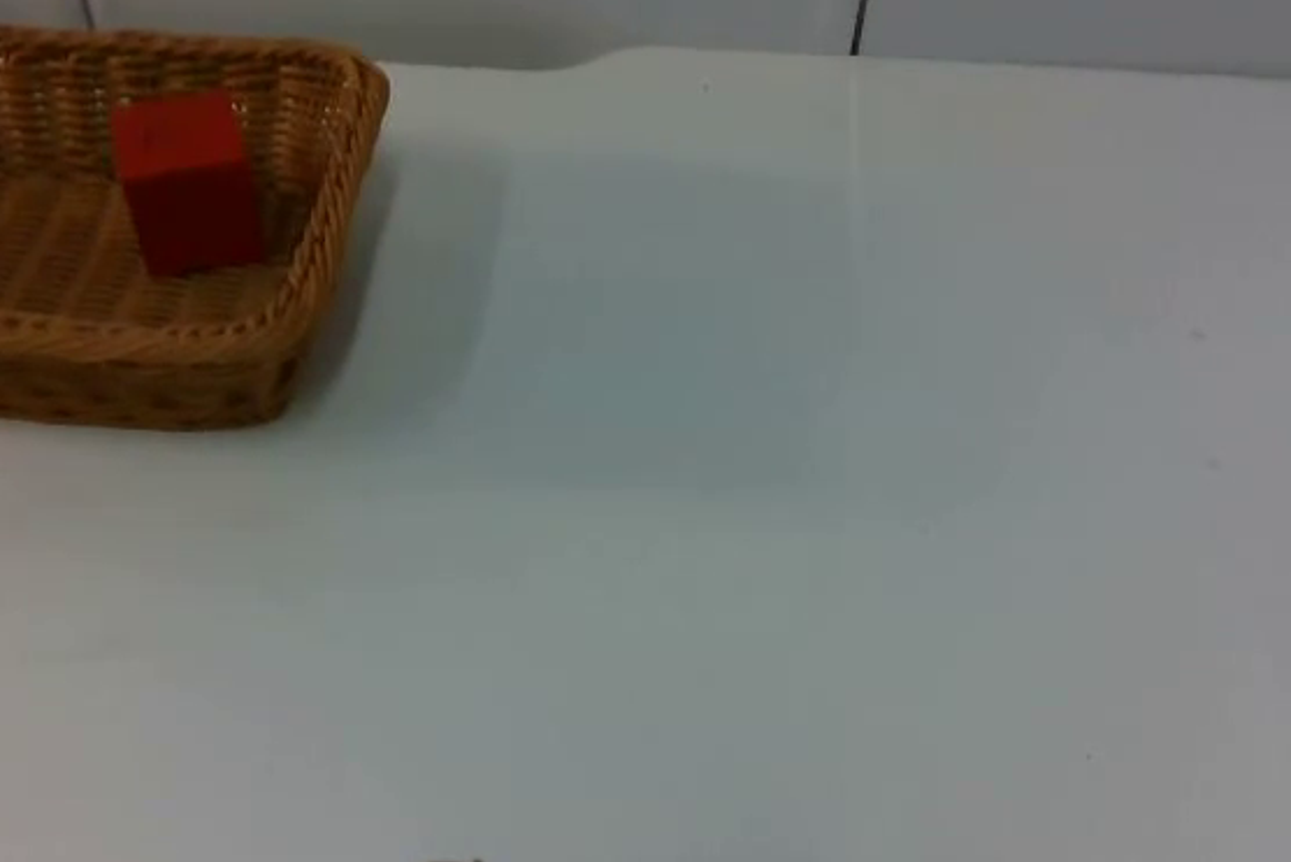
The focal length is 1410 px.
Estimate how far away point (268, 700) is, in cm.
46.5
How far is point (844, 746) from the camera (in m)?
0.453
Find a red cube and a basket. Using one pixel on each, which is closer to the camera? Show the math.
Red cube: pixel (189, 184), depth ≈ 55.3 cm
Basket: pixel (87, 365), depth ≈ 49.1 cm
Compare the depths: 49.1 < 55.3
Answer: basket
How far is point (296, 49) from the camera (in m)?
0.594
